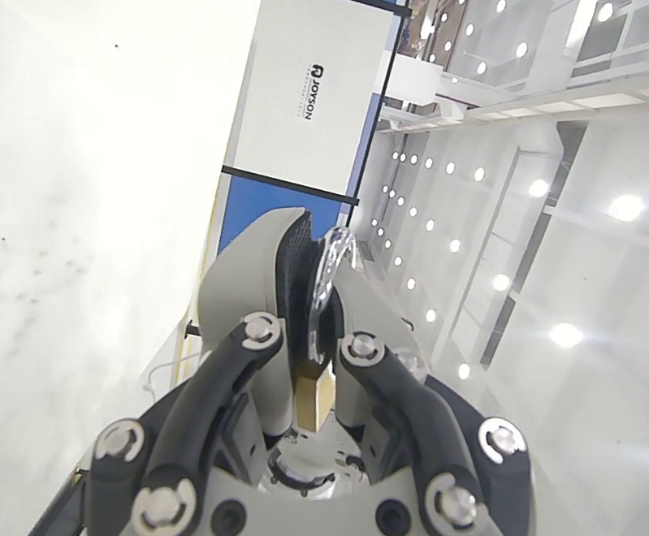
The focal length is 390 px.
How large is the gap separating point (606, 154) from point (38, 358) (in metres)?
8.66

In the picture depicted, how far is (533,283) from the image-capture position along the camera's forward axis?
819.6 cm

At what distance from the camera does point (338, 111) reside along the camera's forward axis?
2740 millimetres

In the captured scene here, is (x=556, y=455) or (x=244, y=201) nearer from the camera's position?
(x=244, y=201)

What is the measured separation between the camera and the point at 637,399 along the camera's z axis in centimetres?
564.7

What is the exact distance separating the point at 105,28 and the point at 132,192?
12.5cm

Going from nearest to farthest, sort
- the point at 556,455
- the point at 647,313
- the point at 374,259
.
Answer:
the point at 647,313, the point at 556,455, the point at 374,259

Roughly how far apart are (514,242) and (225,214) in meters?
7.78

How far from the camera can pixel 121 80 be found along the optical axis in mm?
230

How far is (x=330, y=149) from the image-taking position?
9.371 feet

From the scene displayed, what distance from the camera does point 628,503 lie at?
5479 mm

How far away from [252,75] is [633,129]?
685.9cm

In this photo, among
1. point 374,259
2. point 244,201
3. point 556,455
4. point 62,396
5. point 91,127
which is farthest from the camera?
point 374,259

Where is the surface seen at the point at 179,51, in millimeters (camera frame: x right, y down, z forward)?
(-117, -174, 299)

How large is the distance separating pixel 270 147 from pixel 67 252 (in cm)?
281.1

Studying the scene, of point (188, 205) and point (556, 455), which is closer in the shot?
point (188, 205)

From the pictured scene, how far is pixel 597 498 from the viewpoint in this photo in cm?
600.3

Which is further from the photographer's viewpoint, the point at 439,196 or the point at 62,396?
the point at 439,196

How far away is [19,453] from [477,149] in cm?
1143.7

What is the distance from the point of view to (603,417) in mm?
6136

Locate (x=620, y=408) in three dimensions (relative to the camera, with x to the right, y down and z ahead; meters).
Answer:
(4.555, 2.162, 5.881)

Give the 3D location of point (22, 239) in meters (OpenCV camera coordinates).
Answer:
(-0.149, -0.014, 0.184)

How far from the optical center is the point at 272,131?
2.83 meters
